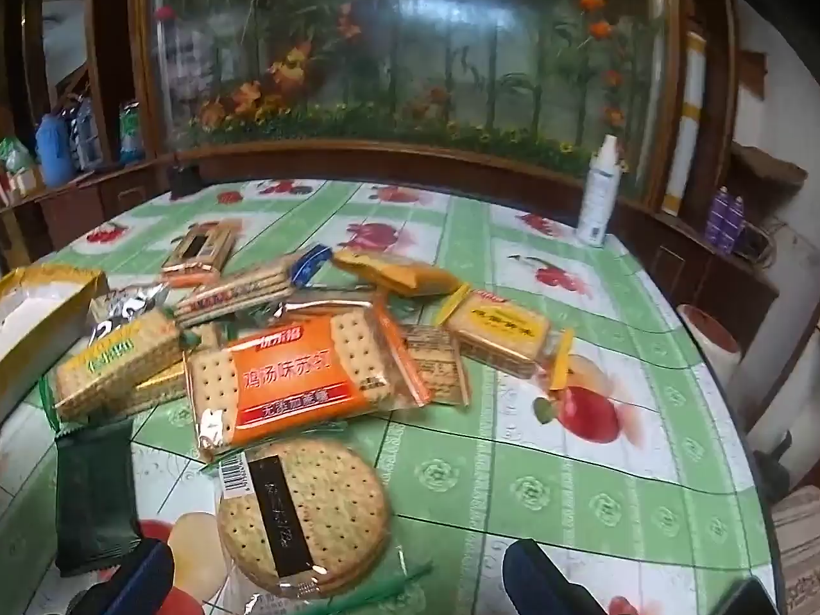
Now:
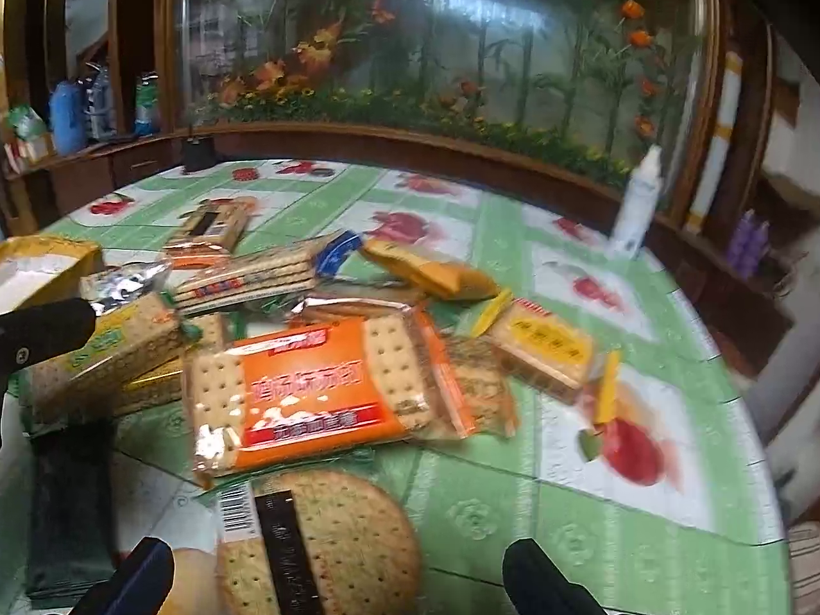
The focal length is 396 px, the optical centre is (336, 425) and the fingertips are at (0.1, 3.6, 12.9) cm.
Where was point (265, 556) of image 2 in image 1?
[259, 507]
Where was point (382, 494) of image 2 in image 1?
[353, 455]
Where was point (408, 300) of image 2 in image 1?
[372, 299]
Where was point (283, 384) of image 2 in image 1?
[268, 373]
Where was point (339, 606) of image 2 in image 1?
[319, 541]
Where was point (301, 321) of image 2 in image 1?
[281, 323]
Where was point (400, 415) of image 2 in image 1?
[364, 390]
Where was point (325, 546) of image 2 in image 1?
[307, 497]
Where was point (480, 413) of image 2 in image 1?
[437, 387]
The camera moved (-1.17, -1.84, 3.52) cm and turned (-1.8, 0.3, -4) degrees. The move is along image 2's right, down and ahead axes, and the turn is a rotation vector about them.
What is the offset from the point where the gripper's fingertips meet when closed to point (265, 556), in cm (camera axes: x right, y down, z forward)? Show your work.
Same point in image 1: (259, 507)
Lens distortion: small
Corrected for the turn = (259, 507) rotated by (1.8, -0.3, 4) degrees = (252, 489)
Parallax in y = 489 - 556 = -67 px
Pixels from centre = 489 - 425 = 64 px
Depth = (focal length · move down - pixels from centre · move ahead) / parallax = (396 · (-1.84) - 64 · 3.52) / (-67) = (-728.64 - 225.28) / (-67) = -953.92 / (-67) = 14.2 cm
Right of the camera ≈ -2.7 cm
Down from the camera ≈ 4.9 cm
Offset = (right, down, depth) - fingertips = (-2.7, 4.9, 14.2) - (0.1, 3.6, 12.9) = (-2.8, 1.3, 1.3) cm
Between the fingers? maybe
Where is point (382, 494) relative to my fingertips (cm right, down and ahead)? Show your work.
Same point in image 1: (353, 455)
Lens distortion: small
Corrected for the turn = (353, 455) rotated by (1.8, -0.3, 4) degrees = (349, 444)
Parallax in y = 444 - 494 = -50 px
Pixels from centre = 444 - 425 = 19 px
Depth = (focal length · move down - pixels from centre · move ahead) / parallax = (396 · (-1.84) - 19 · 3.52) / (-50) = (-728.64 - 66.88) / (-50) = -795.52 / (-50) = 15.9 cm
Right of the camera = (x - centre x) · depth / focal length = (382 - 336) · 15.9 / 396 = 1.8 cm
Down from the camera = (y - centre y) · depth / focal length = (494 - 425) · 15.9 / 396 = 2.8 cm
Offset = (right, down, depth) - fingertips = (1.8, 2.8, 15.9) - (0.1, 3.6, 12.9) = (1.7, -0.8, 3.0) cm
Between the fingers? no
